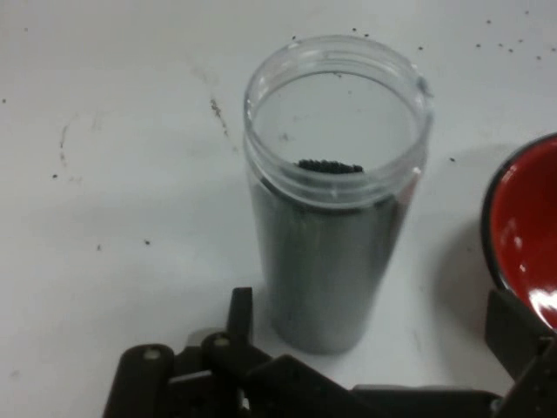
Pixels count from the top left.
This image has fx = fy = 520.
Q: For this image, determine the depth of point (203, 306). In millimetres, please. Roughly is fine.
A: 326
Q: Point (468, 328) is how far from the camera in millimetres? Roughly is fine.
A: 314
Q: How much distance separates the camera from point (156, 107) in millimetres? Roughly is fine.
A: 409
